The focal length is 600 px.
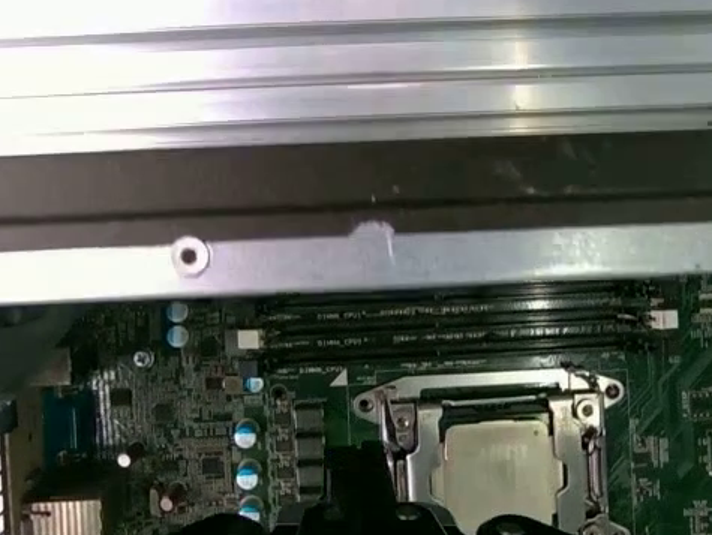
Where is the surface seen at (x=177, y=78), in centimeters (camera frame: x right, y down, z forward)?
(-7.4, -7.9, 24.1)

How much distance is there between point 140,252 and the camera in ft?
0.236

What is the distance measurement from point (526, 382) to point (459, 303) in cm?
3.9

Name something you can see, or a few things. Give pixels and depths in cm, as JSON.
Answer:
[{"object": "cpu", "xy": [498, 459], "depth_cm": 22.2}]

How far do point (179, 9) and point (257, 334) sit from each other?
139mm

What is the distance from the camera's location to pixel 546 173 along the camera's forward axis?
0.243 ft

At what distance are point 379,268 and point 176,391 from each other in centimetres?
16.7

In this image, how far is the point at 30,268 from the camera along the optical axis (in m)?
0.071

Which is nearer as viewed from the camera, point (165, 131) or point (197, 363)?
point (197, 363)

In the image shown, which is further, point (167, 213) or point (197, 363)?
point (197, 363)

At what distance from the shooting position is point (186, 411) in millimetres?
220

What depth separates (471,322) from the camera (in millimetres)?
226

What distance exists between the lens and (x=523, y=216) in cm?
7.5

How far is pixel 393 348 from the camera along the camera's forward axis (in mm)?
224

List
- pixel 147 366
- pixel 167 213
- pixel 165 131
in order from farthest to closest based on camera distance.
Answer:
pixel 165 131, pixel 147 366, pixel 167 213

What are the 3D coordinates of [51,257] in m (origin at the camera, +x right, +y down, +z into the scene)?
(-0.037, -0.001, 0.071)

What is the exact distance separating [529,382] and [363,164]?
0.582 feet

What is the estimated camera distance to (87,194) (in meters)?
0.070
